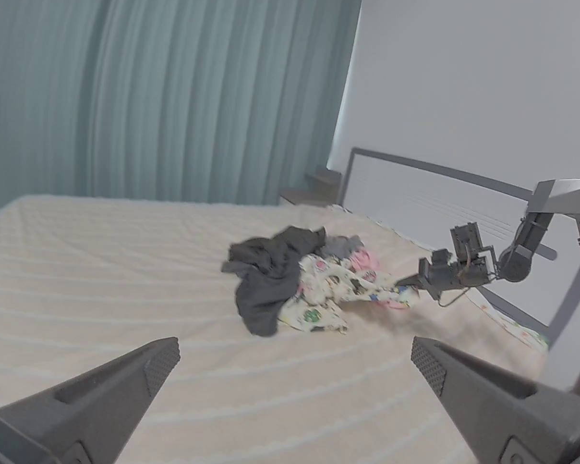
Does the gap between the lens and pixel x=175, y=278 exceed 30 centimeters?
Answer:
Yep.
I need to know if pixel x=263, y=98 is closer than 200 centimeters to the camera.
Answer:
Yep.
Pixel x=240, y=222 vs pixel x=247, y=264, which is nearer the lens?
Answer:
Pixel x=247, y=264.
How far back from the lens is pixel x=439, y=309 (centimetres)?
Answer:
Approximately 71.0 centimeters.
Checking: how far is pixel x=392, y=200 from my camera right now (centimetres)?
Answer:
Approximately 132.7 centimeters.
